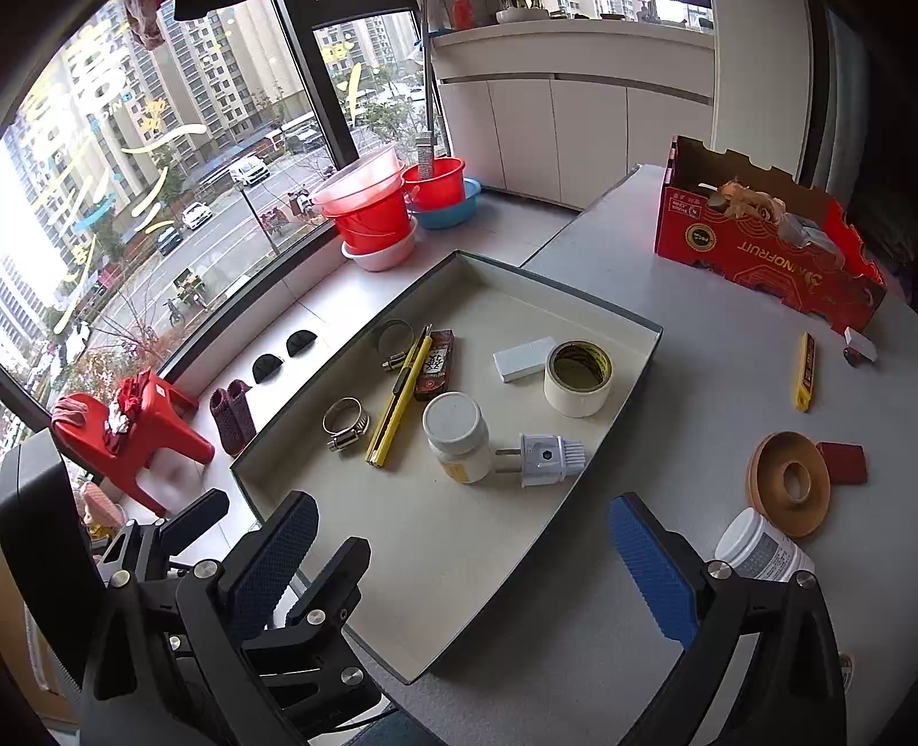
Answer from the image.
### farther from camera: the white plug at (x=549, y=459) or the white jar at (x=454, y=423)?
white plug

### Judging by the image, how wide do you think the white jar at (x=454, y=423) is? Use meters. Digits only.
0.031

